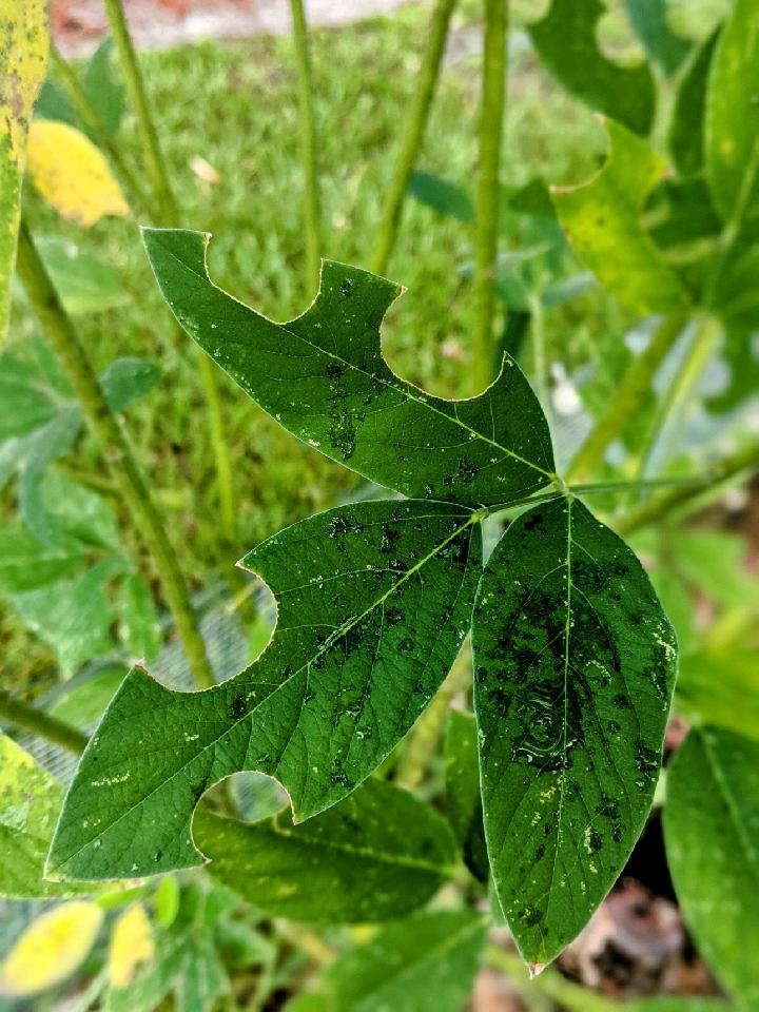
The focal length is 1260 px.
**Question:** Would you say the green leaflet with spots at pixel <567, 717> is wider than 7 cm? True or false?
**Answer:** False.

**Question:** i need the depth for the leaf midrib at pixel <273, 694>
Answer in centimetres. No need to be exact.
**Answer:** 22 cm from the camera.

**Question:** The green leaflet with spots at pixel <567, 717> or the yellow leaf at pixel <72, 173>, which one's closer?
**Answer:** The green leaflet with spots.

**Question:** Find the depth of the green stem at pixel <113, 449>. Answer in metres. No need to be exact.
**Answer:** That's 0.31 m.

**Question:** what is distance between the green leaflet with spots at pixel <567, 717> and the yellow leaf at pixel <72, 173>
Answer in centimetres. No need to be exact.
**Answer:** It comes to 20 cm.

